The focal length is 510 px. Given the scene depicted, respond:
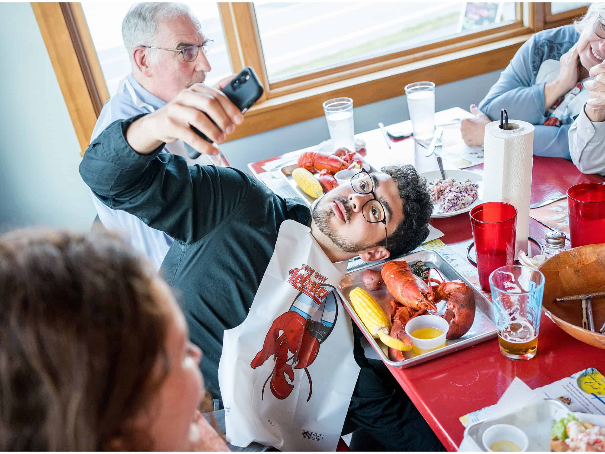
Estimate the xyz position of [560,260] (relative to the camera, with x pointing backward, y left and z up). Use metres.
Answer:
(-1.18, -0.61, -0.08)

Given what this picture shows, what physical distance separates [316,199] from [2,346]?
4.77ft

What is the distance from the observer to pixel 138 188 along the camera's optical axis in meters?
1.23

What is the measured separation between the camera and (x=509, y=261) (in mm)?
1294

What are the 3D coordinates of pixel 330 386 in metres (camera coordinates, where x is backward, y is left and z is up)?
(-1.47, -0.08, -0.46)

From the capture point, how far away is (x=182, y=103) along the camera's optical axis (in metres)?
1.03

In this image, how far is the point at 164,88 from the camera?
2.17m

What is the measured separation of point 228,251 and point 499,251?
75 centimetres

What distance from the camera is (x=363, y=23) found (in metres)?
3.55

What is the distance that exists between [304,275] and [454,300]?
462 mm

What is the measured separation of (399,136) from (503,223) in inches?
49.6

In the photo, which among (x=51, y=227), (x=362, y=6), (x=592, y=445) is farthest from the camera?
(x=362, y=6)

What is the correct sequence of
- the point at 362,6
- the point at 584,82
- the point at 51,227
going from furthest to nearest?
1. the point at 362,6
2. the point at 584,82
3. the point at 51,227

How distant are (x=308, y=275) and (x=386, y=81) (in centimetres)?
227

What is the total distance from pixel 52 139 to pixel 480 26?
3025mm

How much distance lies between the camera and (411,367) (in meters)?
1.12

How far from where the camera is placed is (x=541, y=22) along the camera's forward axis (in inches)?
140

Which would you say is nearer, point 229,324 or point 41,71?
point 229,324

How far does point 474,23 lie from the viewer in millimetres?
3707

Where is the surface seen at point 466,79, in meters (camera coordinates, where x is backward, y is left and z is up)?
(-3.57, -1.16, 1.04)

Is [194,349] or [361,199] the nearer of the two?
[194,349]

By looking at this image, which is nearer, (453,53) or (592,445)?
(592,445)

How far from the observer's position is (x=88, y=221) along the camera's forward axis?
3.30m
